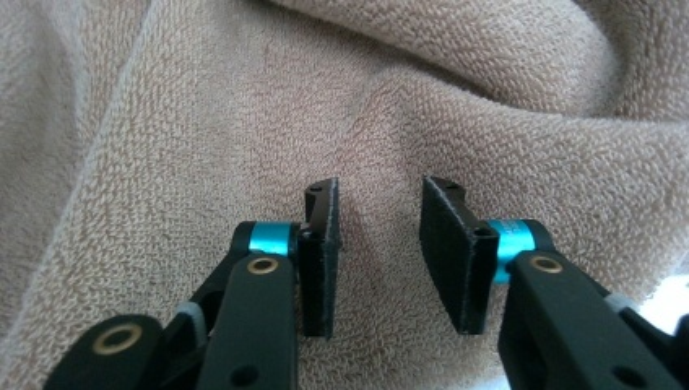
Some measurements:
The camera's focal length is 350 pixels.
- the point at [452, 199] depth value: 9 centimeters
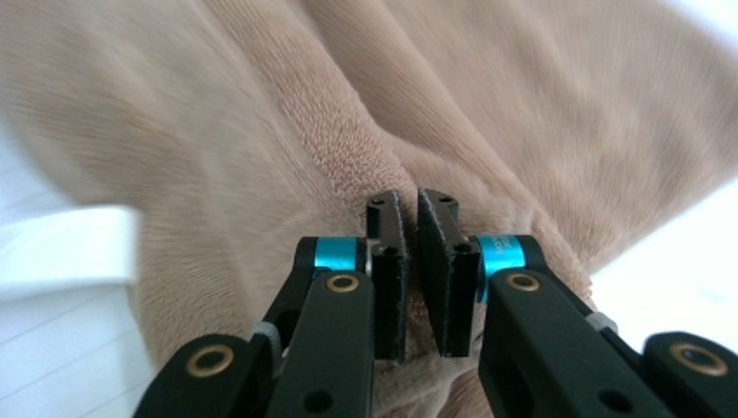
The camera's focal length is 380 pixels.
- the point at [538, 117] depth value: 19 centimeters
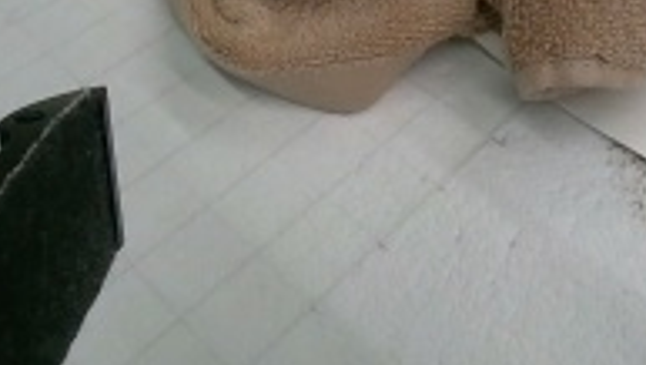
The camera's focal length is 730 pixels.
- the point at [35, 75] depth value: 22 centimeters
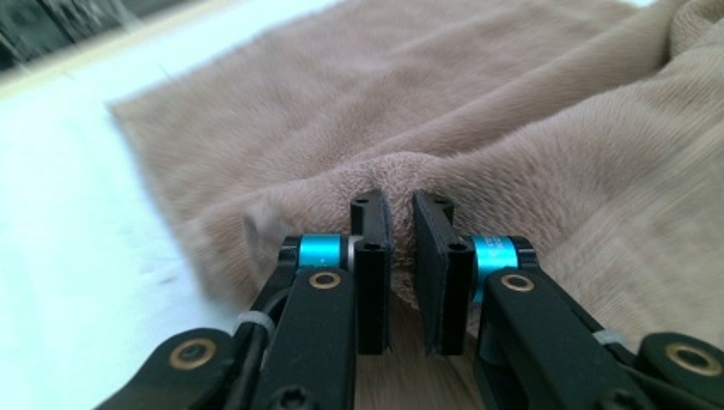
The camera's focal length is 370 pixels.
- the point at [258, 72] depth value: 26 centimeters
